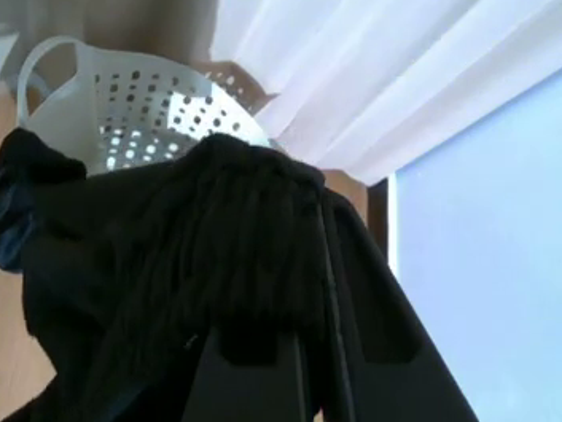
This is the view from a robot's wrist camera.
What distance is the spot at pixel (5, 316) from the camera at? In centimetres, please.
92.6
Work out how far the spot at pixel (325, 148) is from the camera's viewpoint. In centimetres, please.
122.3
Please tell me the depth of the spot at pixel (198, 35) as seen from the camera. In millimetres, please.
875
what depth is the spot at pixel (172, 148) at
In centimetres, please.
108.9
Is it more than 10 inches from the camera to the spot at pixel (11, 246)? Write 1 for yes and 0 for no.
1
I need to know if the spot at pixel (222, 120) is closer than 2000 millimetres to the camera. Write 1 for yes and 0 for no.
1
